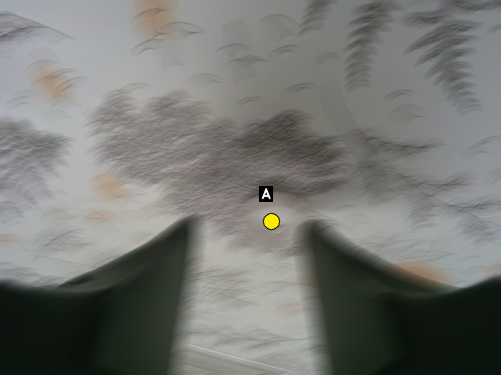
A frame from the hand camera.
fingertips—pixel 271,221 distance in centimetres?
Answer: 1.4 centimeters
